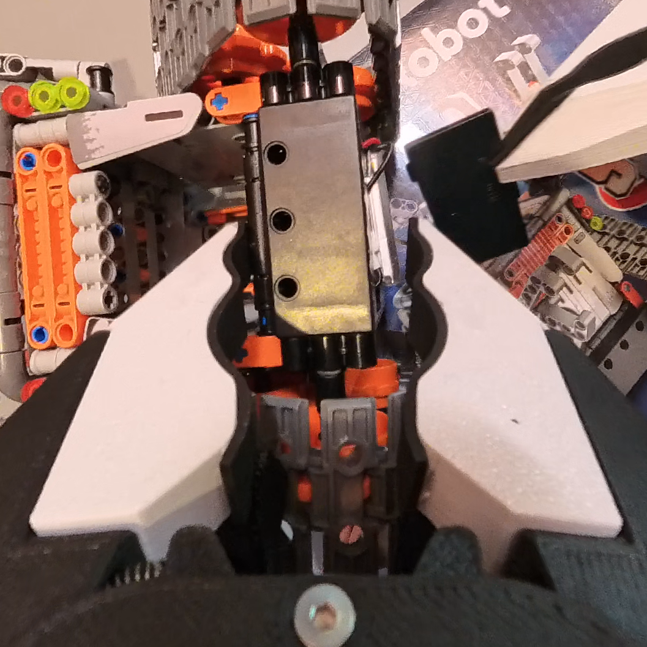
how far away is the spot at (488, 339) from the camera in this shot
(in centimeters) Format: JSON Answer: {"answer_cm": 9.0}
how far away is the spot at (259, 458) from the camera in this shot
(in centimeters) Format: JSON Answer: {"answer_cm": 11.5}
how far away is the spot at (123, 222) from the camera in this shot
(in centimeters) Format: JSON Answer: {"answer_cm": 14.3}
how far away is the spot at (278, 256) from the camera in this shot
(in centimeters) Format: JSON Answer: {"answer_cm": 11.7}
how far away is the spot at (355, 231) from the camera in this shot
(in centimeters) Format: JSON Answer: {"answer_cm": 11.3}
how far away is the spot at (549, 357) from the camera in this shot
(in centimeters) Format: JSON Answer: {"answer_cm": 8.7}
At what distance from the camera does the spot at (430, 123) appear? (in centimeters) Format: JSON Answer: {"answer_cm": 21.5}
